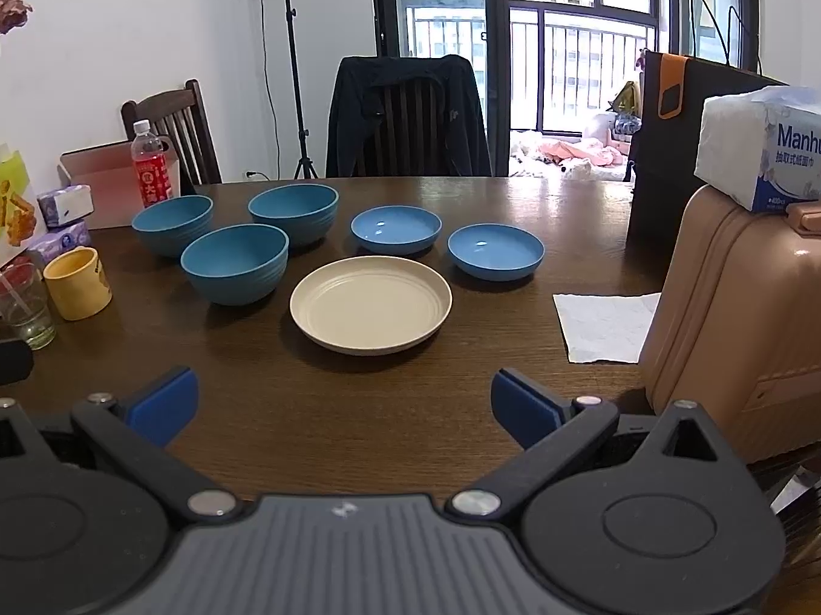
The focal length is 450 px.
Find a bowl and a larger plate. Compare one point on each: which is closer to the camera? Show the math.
Bowl: at (212, 261), depth: about 64.3 cm
Larger plate: at (373, 305), depth: about 57.1 cm
Depths: 57.1 < 64.3
Closer: larger plate
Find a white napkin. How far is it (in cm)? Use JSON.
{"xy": [602, 326], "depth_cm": 49.4}
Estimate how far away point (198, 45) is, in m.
1.480
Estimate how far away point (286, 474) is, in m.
0.368
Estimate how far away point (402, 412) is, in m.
0.422
